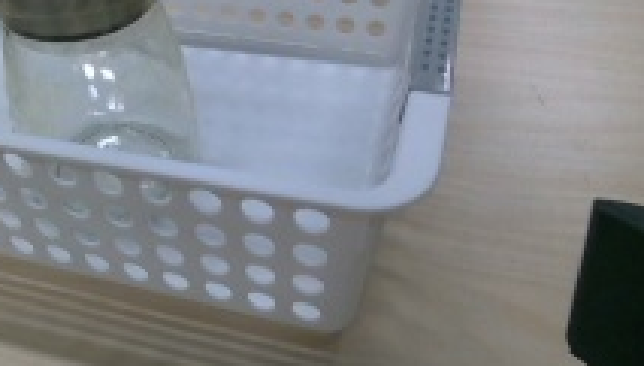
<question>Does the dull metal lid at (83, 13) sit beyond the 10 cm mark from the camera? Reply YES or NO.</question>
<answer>YES</answer>
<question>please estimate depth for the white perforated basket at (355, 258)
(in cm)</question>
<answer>Looks like 17.7 cm.</answer>
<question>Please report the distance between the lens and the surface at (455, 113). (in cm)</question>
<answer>30.1 cm, roughly.</answer>
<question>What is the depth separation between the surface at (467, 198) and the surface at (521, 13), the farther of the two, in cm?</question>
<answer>by 9.5 cm</answer>
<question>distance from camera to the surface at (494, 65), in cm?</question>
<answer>Its depth is about 32.7 cm.</answer>
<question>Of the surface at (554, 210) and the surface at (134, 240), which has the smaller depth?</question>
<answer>The surface at (134, 240) is nearer.</answer>
